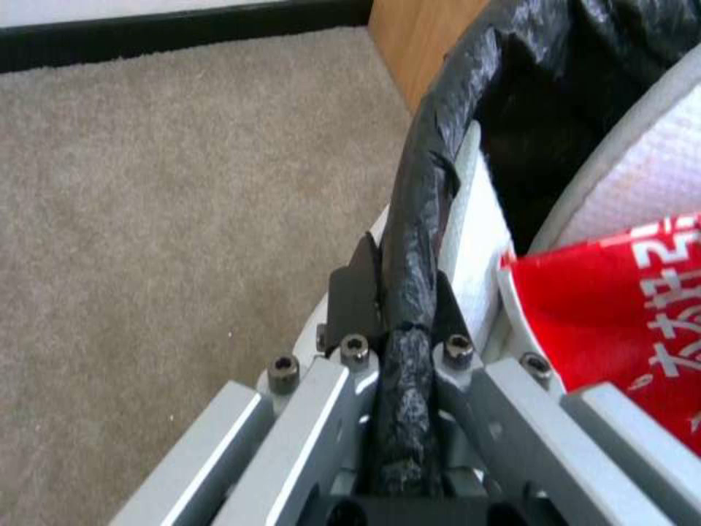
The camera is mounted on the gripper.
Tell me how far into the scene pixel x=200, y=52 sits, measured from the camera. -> 628 mm
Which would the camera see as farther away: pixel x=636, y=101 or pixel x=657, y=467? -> pixel x=636, y=101
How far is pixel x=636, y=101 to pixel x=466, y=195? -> 95 mm
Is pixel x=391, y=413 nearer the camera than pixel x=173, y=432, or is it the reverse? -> pixel x=391, y=413
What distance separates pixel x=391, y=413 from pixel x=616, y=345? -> 106 mm
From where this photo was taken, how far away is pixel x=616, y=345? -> 139 mm
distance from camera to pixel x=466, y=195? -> 136 mm
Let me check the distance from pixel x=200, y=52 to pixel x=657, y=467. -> 716 mm
